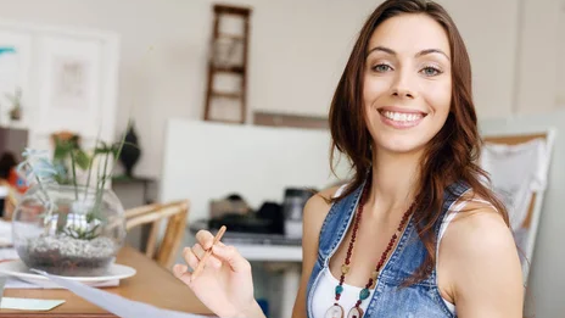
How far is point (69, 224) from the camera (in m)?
1.387
